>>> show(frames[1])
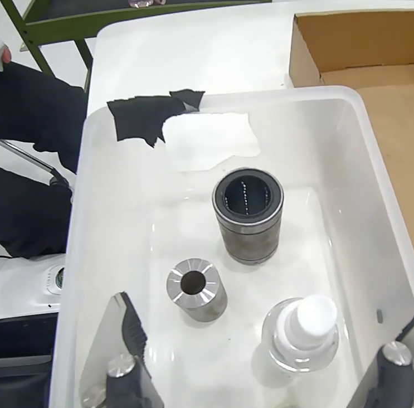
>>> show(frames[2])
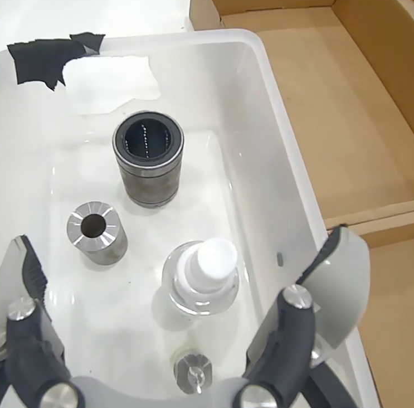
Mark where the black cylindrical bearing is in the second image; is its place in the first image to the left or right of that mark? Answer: right
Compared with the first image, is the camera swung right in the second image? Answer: yes
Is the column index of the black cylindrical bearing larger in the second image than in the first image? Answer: no
